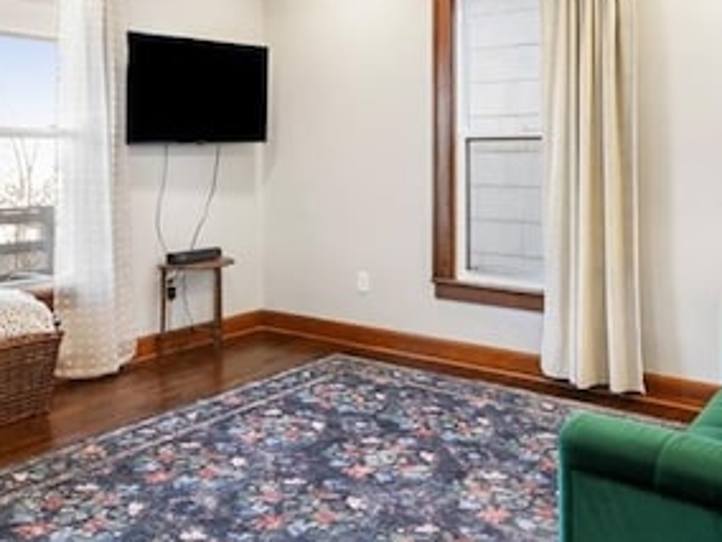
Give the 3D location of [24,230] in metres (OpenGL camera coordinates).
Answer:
(-1.83, 0.23, -4.17)

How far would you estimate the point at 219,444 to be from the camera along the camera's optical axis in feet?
11.0

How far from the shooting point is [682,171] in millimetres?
3788

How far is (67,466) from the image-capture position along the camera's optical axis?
122 inches

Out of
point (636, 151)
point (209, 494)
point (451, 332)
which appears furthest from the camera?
point (451, 332)

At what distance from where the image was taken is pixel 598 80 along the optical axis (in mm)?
3840

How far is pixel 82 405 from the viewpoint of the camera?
3.88 meters

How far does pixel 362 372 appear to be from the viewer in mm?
4403

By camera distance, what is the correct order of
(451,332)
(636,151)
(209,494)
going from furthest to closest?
(451,332) → (636,151) → (209,494)

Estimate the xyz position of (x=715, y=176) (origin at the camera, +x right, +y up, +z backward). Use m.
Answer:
(1.72, 0.47, -3.70)

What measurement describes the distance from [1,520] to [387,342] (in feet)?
8.93

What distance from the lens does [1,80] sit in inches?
155

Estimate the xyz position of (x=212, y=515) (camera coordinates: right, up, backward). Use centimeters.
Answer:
(-50, -81, -271)

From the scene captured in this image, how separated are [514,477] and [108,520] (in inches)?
58.0

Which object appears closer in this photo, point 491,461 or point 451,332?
point 491,461

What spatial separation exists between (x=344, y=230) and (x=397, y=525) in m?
2.70

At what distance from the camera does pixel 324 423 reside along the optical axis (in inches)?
142

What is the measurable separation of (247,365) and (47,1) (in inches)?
92.2

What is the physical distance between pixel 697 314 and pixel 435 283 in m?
1.50

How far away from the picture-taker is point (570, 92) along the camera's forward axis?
3.92 meters

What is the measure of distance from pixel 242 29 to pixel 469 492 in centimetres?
353

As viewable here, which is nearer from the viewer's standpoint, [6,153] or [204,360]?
[6,153]

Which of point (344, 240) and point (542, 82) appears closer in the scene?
point (542, 82)
